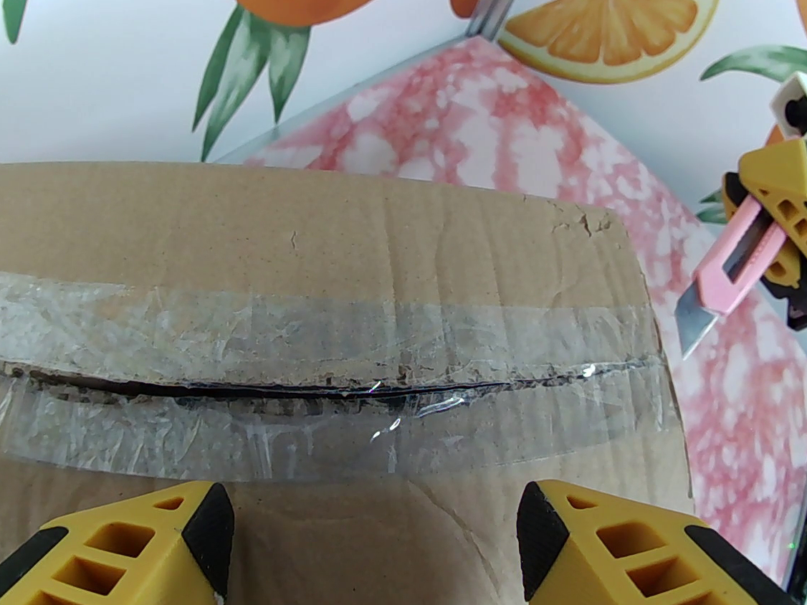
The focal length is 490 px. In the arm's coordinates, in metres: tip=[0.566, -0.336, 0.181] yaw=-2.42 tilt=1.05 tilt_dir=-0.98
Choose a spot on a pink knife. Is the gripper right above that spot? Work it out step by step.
Pink knife: at (723, 272)
Going straight down, the gripper lands at: (338, 496)
Offset right in the image ≈ 0.144 m
Offset up in the image ≈ 0.065 m
Image right, in the arm's axes = (cos(yaw), sin(yaw)) = (cos(-2.42), sin(-2.42)) = (-0.751, -0.661)
Image up, in the arm's axes = (-sin(yaw), cos(yaw)) = (0.661, -0.751)
Move = offset right * image right + offset up * image up = 0.144 * (-0.751, -0.661) + 0.065 * (0.661, -0.751) = (-0.065, -0.144) m
New position = tip + move = (0.566, -0.336) + (-0.065, -0.144) = (0.501, -0.480) m
Length of the move = sqrt((-0.065)^2 + (-0.144)^2) = 0.158 m
Lined up (within 0.02 m)? 0.158 >= 0.02, so no
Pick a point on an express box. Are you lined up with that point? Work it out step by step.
Express box: at (285, 243)
Going straight down, the gripper lands at: (338, 496)
Offset right in the image ≈ -0.015 m
Offset up in the image ≈ 0.064 m
Image right, in the arm's axes = (cos(yaw), sin(yaw)) = (cos(-2.42), sin(-2.42)) = (-0.751, -0.661)
Image up, in the arm's axes = (-sin(yaw), cos(yaw)) = (0.661, -0.751)
Move = offset right * image right + offset up * image up = -0.015 * (-0.751, -0.661) + 0.064 * (0.661, -0.751) = (0.054, -0.038) m
New position = tip + move = (0.566, -0.336) + (0.054, -0.038) = (0.620, -0.374) m
Length of the move = sqrt(0.054^2 + (-0.038)^2) = 0.066 m
Lined up (within 0.02 m)? 0.066 >= 0.02, so no
